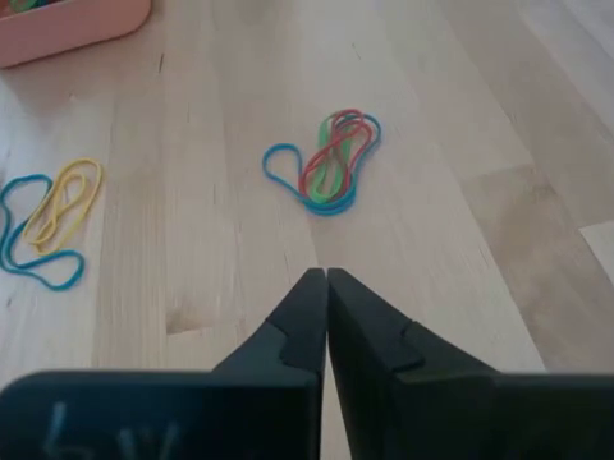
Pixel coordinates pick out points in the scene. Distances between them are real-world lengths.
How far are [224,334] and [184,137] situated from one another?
161 mm

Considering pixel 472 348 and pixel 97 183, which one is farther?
pixel 97 183

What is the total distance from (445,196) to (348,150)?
70 mm

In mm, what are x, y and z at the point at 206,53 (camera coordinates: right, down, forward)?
(-90, -158, 363)

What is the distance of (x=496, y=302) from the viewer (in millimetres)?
219

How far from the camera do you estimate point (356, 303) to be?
0.085m

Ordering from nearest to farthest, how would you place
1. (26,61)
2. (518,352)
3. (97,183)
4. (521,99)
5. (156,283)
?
(518,352), (156,283), (521,99), (97,183), (26,61)

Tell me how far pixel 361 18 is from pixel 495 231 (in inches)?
8.67

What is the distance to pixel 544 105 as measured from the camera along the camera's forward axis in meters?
0.277

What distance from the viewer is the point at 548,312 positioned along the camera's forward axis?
213mm

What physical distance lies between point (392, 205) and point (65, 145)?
26.8 centimetres

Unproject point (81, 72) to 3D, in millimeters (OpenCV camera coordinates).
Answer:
(-215, -150, 379)

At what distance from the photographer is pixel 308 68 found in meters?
0.330

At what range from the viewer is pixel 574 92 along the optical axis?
278 millimetres

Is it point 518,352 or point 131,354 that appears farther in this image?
point 131,354

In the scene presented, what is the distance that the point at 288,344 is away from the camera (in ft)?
0.218

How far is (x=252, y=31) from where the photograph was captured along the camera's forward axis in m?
0.368

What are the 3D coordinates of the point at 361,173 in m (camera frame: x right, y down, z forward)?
(0.035, -0.037, 0.272)

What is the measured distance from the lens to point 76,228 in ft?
0.938

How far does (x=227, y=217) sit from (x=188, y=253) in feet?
0.111

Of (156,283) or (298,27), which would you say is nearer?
(156,283)

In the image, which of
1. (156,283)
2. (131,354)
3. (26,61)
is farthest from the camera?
(26,61)
